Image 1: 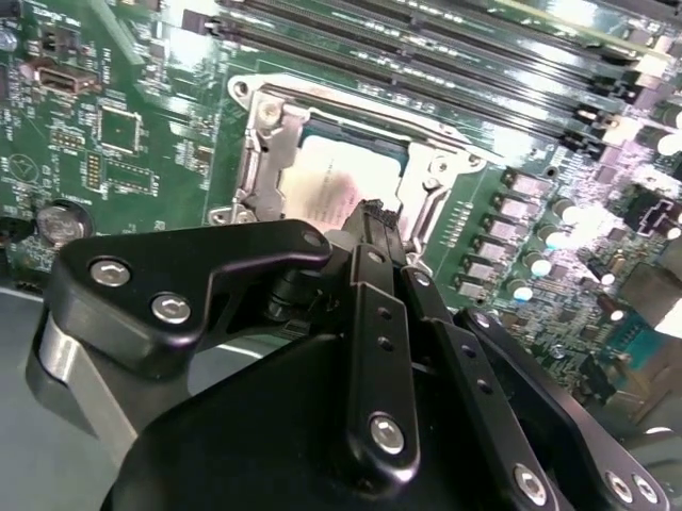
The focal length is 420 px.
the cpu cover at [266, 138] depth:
0.162 m.
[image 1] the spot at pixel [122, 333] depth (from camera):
0.068 m.
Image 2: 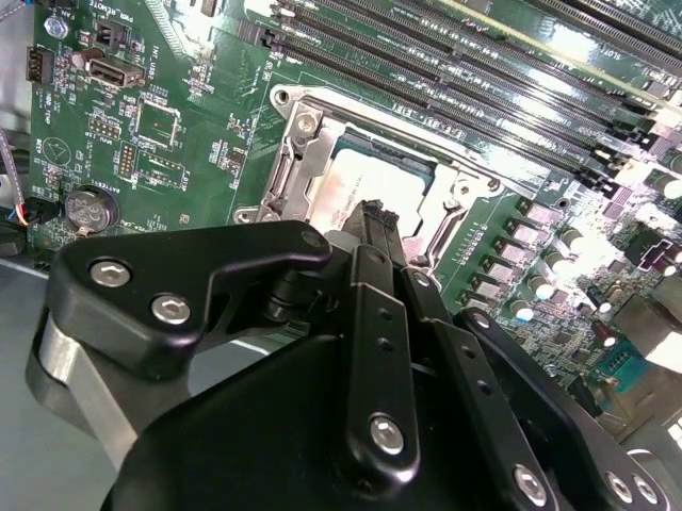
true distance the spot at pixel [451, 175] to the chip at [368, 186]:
0.034 m.
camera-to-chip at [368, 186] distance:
0.172 m.
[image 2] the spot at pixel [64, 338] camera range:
0.073 m.
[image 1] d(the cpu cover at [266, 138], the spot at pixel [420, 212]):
0.068 m.
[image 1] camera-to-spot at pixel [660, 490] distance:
0.084 m.
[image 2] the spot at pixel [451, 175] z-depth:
0.170 m.
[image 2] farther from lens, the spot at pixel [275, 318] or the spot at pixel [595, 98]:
The spot at pixel [595, 98].
